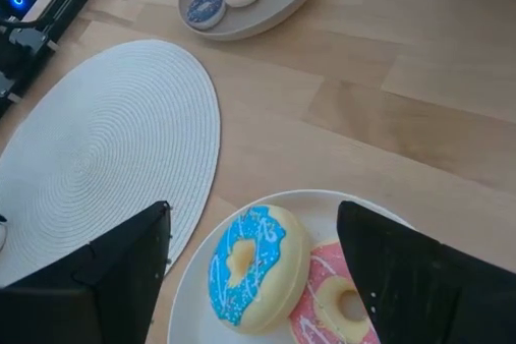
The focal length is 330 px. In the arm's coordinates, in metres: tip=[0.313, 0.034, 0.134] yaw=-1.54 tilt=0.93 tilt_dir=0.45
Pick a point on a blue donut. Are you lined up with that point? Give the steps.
Blue donut: at (255, 226)
Spot straight below the gripper: (341, 266)
Offset right in the image ≈ -0.048 m
Offset up in the image ≈ 0.027 m
Image right, in the arm's axes = (cos(yaw), sin(yaw)) = (cos(-1.54), sin(-1.54)) = (0.031, -1.000)
Image up, in the arm's axes = (-sin(yaw), cos(yaw)) = (1.000, 0.031)
Move = offset right × image right + offset up × image up = -0.048 × (0.031, -1.000) + 0.027 × (1.000, 0.031) = (0.026, 0.049) m
New position = tip + move = (0.313, 0.034) + (0.026, 0.049) = (0.339, 0.083) m
Distance to move = √(0.026² + 0.049²) = 0.055 m
Lined up (within 0.02 m)? 0.055 ≥ 0.02, so no
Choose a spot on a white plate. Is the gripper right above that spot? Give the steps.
White plate: at (196, 328)
Spot straight below the gripper: (341, 266)
Offset right in the image ≈ -0.116 m
Offset up in the image ≈ -0.034 m
Image right, in the arm's axes = (cos(yaw), sin(yaw)) = (cos(-1.54), sin(-1.54)) = (0.031, -1.000)
Image up, in the arm's axes = (-sin(yaw), cos(yaw)) = (1.000, 0.031)
Move = offset right × image right + offset up × image up = -0.116 × (0.031, -1.000) + (-0.034) × (1.000, 0.031) = (-0.038, 0.115) m
New position = tip + move = (0.313, 0.034) + (-0.038, 0.115) = (0.275, 0.149) m
Distance to move = √((-0.038)² + 0.115²) = 0.121 m
Lined up (within 0.02 m)? 0.121 ≥ 0.02, so no
